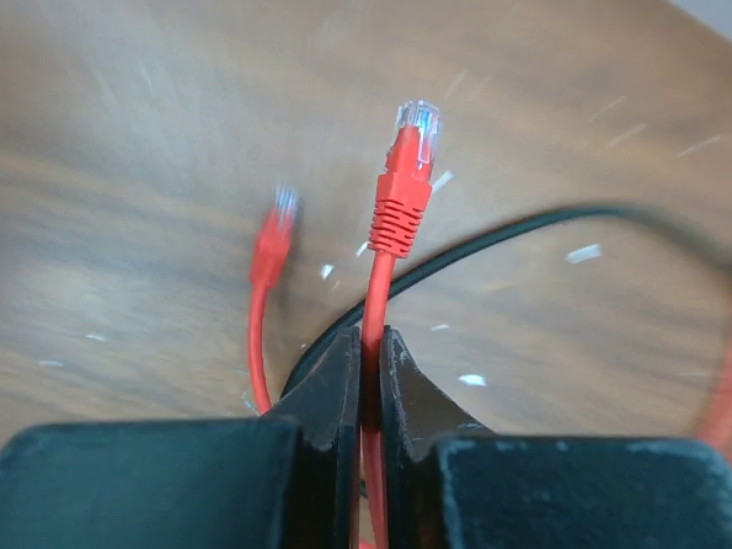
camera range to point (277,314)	21.7 centimeters
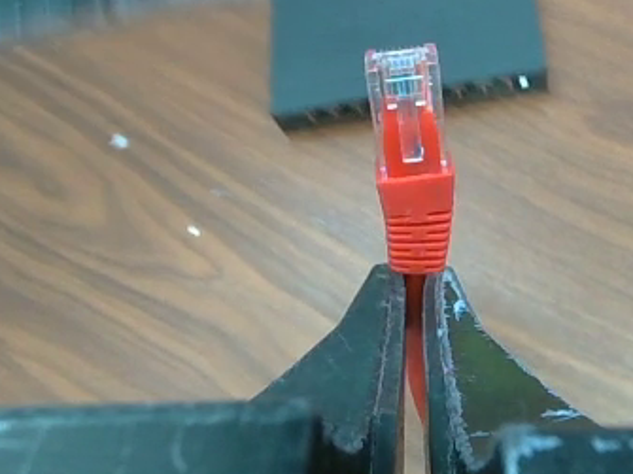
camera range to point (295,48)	44.2 centimeters
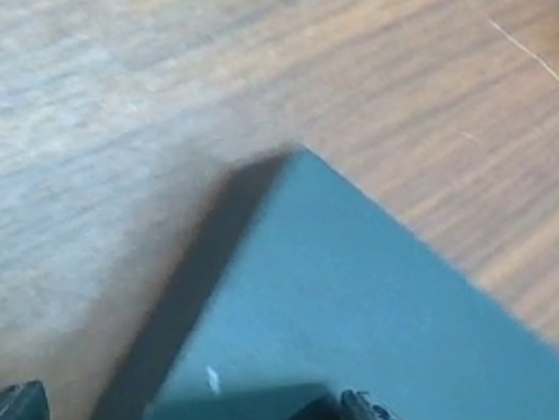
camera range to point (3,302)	14.8 centimeters
